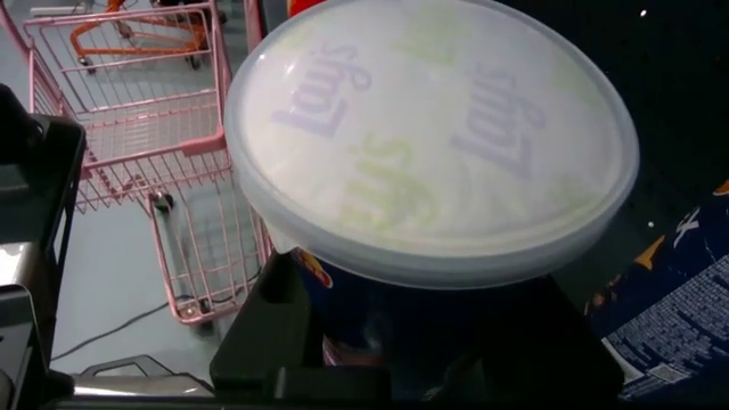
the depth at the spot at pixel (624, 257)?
32.9 cm
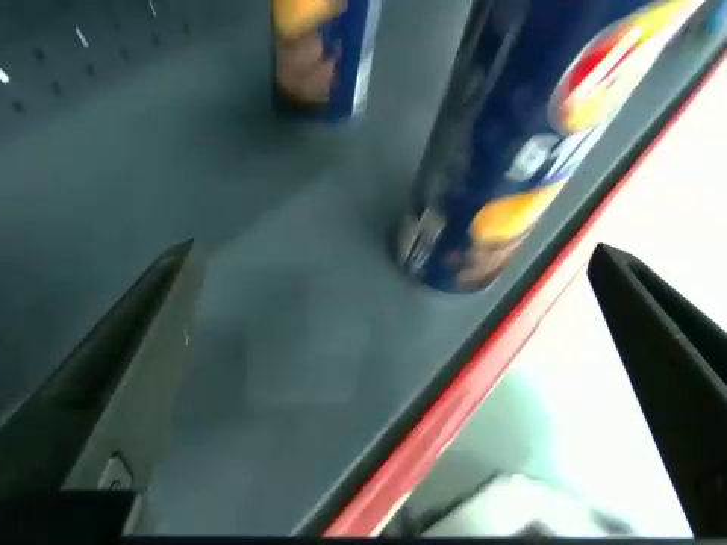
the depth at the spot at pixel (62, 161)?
31.0 cm
